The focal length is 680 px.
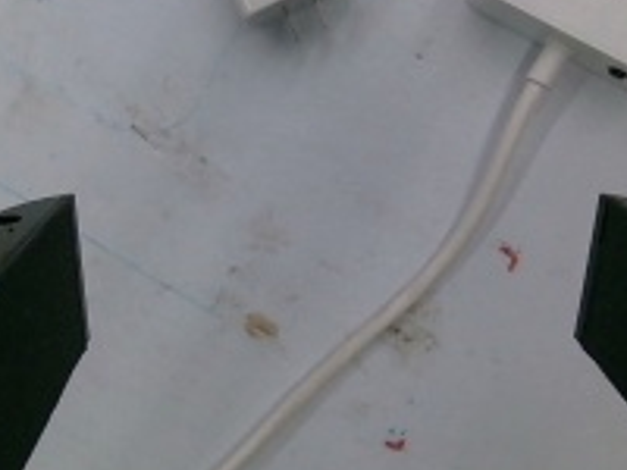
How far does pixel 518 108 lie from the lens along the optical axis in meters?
0.277

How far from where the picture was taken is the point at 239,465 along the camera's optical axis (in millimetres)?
316

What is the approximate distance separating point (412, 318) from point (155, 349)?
4.73 inches

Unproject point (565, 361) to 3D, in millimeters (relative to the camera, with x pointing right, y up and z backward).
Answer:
(106, -54, -295)

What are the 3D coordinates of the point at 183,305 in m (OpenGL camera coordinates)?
(-0.061, -0.033, -0.315)

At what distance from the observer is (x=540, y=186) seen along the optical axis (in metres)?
0.290

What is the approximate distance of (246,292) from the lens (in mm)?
310

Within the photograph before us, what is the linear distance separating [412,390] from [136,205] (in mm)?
151

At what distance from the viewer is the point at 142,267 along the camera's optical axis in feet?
1.035

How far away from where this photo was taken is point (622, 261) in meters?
0.106

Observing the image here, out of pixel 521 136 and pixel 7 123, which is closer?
pixel 521 136

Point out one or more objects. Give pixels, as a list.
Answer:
- cable (456,242)

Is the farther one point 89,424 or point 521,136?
point 89,424

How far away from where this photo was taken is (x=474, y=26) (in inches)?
11.32

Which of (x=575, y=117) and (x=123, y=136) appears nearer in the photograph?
(x=575, y=117)

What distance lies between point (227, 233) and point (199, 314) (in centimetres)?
4.1

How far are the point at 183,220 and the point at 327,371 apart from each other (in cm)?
9.5

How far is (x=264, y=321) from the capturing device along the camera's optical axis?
31.0cm
